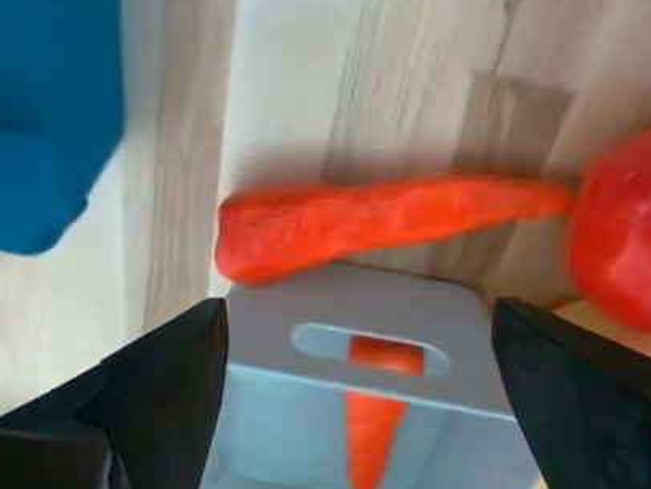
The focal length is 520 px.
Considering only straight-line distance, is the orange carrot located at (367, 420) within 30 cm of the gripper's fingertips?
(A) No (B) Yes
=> (B) Yes
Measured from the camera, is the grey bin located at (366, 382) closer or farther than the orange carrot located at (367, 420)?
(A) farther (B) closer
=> (B) closer
